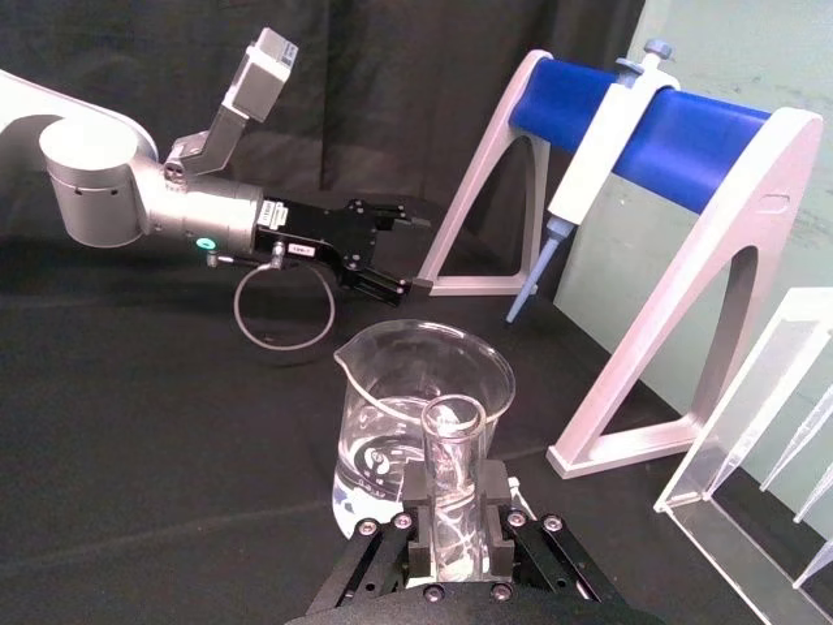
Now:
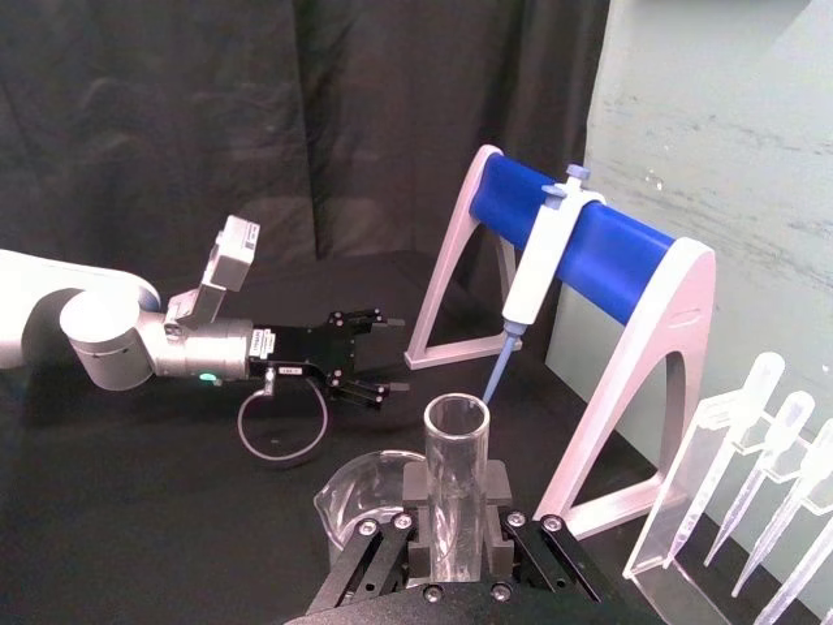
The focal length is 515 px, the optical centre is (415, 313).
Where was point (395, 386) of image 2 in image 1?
[417, 281]
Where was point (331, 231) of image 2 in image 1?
[338, 161]
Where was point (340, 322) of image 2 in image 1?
[361, 210]
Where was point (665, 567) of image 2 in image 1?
[703, 504]
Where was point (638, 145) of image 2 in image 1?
hidden
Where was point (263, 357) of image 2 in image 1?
[273, 228]
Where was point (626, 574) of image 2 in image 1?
[659, 507]
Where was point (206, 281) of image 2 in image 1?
[227, 103]
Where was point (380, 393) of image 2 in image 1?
[401, 286]
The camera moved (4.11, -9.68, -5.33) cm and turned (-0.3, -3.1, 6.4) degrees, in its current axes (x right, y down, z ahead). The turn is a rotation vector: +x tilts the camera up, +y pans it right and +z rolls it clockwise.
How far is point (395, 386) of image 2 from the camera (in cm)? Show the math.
Match in image 1: (417, 281)
Lens distortion: small
With the camera's turn undone = (417, 281) rotated by (0.3, 3.1, -6.4) degrees = (441, 277)
Disparity in y = 277 - 386 = -109 px
Pixels from centre = 277 - 313 = -36 px
Depth = (focal length × move down - pixels from centre × move ahead) / disparity = (515 × (-9.68) - (-36) × (-5.33)) / (-109) = (-4985.2 - 191.88) / (-109) = -5177.08 / (-109) = 47.5 cm
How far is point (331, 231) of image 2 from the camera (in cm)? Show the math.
Match in image 1: (338, 161)
Lens distortion: small
With the camera's turn undone = (338, 161) rotated by (0.3, 3.1, -6.4) degrees = (350, 167)
Disparity in y = 167 - 231 = -64 px
Pixels from centre = 167 - 313 = -146 px
Depth = (focal length × move down - pixels from centre × move ahead) / disparity = (515 × (-9.68) - (-146) × (-5.33)) / (-64) = (-4985.2 - 778.18) / (-64) = -5763.38 / (-64) = 90.1 cm
